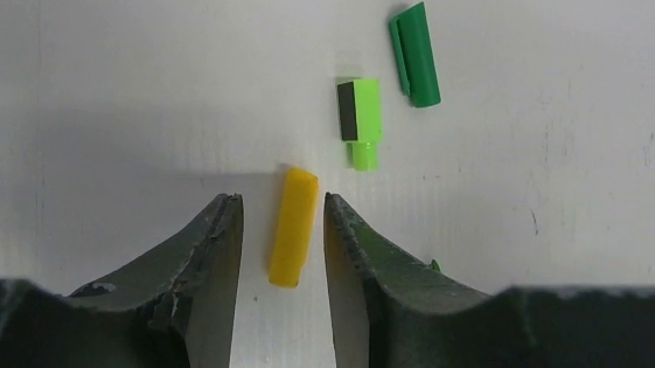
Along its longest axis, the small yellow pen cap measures 4.2cm.
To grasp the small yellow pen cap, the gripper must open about 1.3cm.
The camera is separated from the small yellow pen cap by 16.1cm.
